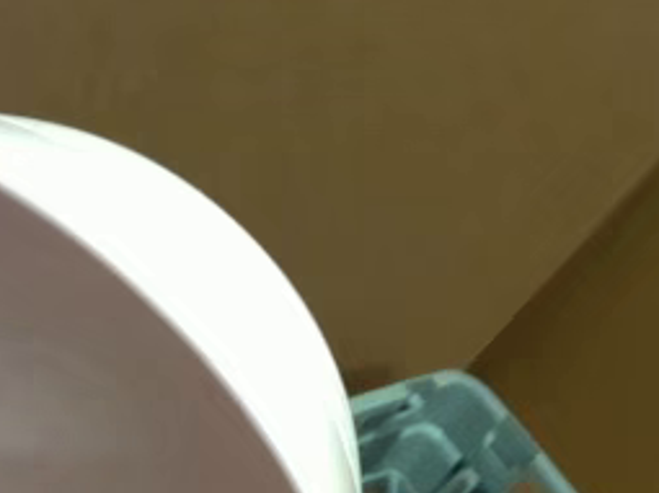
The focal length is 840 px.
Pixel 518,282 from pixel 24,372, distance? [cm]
44.5 cm

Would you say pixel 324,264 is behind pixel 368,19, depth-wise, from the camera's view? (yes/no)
yes

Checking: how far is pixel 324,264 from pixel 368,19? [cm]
13.6 cm

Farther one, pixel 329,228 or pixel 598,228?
pixel 598,228

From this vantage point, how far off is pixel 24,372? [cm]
14.1 cm

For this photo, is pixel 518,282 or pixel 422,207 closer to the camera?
pixel 422,207

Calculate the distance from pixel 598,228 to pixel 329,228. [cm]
26.0 cm

